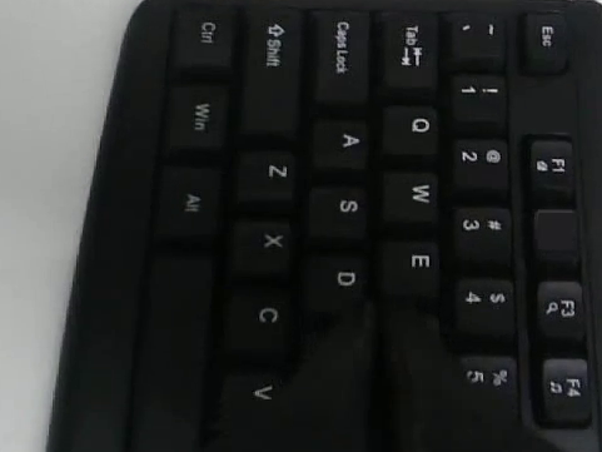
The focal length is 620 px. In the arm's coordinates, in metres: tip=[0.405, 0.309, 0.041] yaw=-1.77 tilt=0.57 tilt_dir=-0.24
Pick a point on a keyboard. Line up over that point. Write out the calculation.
Keyboard: at (314, 154)
Spot straight below the gripper: (370, 367)
Gap right in the picture ~ -0.016 m
Gap up in the picture ~ 0.055 m
Picture right, in the arm's axes = (cos(yaw), sin(yaw)) = (cos(-1.77), sin(-1.77)) = (-0.198, -0.980)
Picture up, in the arm's axes = (-sin(yaw), cos(yaw)) = (0.980, -0.198)
Move = gap right * picture right + gap up * picture up = -0.016 * (-0.198, -0.980) + 0.055 * (0.980, -0.198) = (0.057, 0.005) m
Target = tip + move = (0.405, 0.309) + (0.057, 0.005) = (0.462, 0.314) m
Length of the move = sqrt(0.057**2 + 0.005**2) = 0.057 m
Lined up before moving (within 0.02 m)? 0.057 >= 0.02, so no
